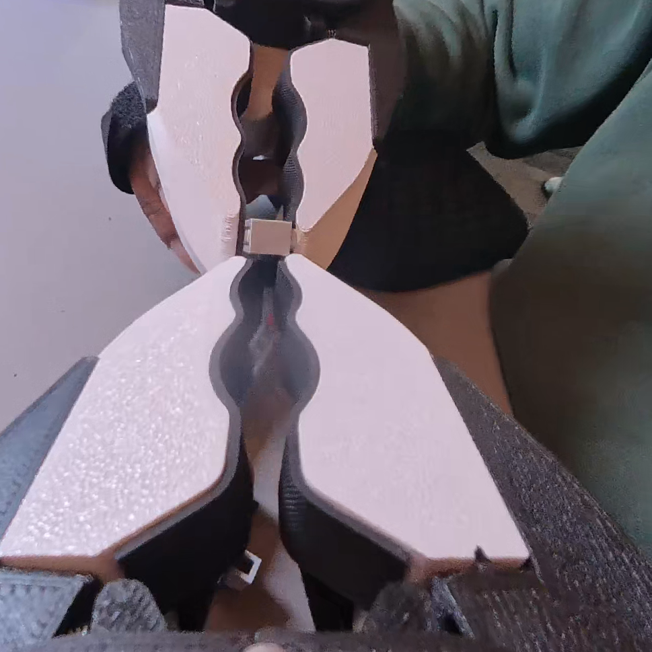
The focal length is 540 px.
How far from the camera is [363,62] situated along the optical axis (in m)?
0.174

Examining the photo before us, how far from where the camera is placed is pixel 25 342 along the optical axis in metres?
0.197

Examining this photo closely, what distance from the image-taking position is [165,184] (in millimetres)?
141

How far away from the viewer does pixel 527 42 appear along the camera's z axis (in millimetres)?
352

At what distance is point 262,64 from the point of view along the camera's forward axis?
18.8 cm

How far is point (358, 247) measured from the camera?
295 mm
